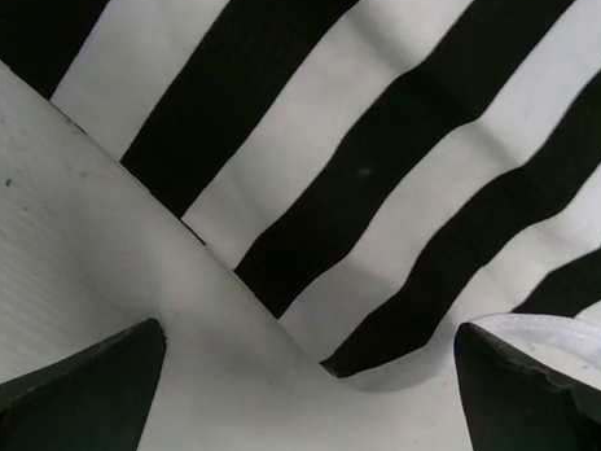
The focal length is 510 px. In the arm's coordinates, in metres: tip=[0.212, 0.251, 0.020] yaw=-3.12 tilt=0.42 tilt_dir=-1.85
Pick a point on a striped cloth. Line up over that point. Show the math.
Striped cloth: at (415, 148)
Where the gripper would land: (304, 323)
Offset right in the picture ≈ 0.029 m
Offset up in the picture ≈ 0.053 m
Picture right, in the arm's axes = (cos(yaw), sin(yaw)) = (cos(-3.12), sin(-3.12)) = (-1.000, -0.022)
Picture up, in the arm's axes = (-sin(yaw), cos(yaw)) = (0.022, -1.000)
Move = offset right × picture right + offset up × picture up = 0.029 × (-1.000, -0.022) + 0.053 × (0.022, -1.000) = (-0.028, -0.054) m
New position = tip + move = (0.212, 0.251) + (-0.028, -0.054) = (0.184, 0.197) m
Distance to move = √((-0.028)² + (-0.054)²) = 0.061 m
Lined up before the move (within 0.02 m)? 0.061 ≥ 0.02, so no
